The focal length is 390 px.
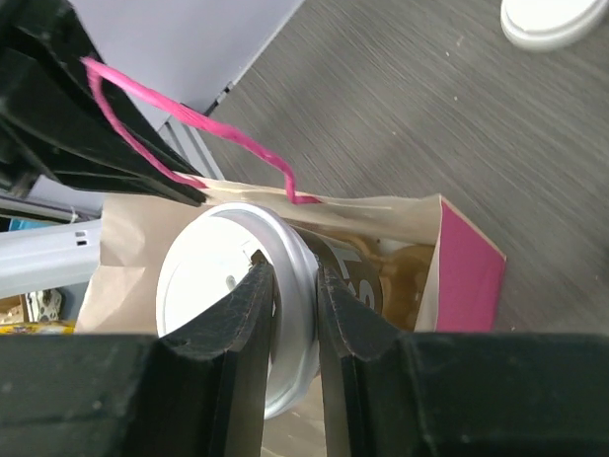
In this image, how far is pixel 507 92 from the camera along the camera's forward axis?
385 mm

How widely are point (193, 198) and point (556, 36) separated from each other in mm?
362

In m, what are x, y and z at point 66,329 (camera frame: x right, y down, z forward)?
(-0.381, 0.161, 0.610)

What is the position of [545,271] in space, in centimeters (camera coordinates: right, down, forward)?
(21.3, 3.8, 34.0)

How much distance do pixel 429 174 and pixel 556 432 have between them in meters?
0.407

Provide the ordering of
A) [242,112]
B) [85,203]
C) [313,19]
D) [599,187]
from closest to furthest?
1. [599,187]
2. [313,19]
3. [242,112]
4. [85,203]

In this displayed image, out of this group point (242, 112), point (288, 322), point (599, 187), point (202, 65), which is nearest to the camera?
point (288, 322)

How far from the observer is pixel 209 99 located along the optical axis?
66.5 centimetres

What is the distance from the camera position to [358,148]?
1.532ft

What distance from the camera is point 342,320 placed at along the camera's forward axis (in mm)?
91

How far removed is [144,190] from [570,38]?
39.5cm

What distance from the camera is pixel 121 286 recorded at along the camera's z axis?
0.248 meters

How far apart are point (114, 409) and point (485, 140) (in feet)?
1.383

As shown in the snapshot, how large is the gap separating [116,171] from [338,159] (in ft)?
1.022

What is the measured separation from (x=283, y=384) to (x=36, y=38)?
0.517 feet

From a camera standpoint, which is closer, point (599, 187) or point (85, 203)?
point (599, 187)

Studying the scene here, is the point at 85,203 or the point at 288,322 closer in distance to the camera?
the point at 288,322

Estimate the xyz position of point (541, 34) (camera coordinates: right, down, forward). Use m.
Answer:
(0.222, -0.182, 0.360)

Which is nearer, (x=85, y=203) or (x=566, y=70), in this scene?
(x=566, y=70)

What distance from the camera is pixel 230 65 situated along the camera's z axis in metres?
0.652

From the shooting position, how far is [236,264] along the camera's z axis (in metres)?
0.156

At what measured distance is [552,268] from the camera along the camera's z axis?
0.338 m

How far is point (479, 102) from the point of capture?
0.399m
